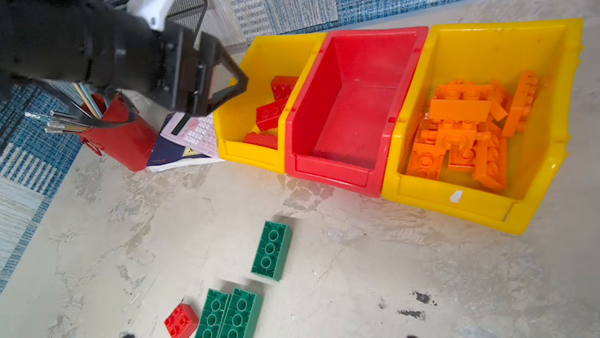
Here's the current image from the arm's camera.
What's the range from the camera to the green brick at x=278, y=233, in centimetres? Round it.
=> 33cm
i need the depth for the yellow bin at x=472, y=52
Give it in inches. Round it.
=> 11in
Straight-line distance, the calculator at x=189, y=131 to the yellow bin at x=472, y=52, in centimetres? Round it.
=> 41cm
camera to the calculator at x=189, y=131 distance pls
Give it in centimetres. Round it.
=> 47cm
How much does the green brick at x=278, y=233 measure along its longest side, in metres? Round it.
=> 0.06m
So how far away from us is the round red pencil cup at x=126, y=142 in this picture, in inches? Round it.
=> 19in
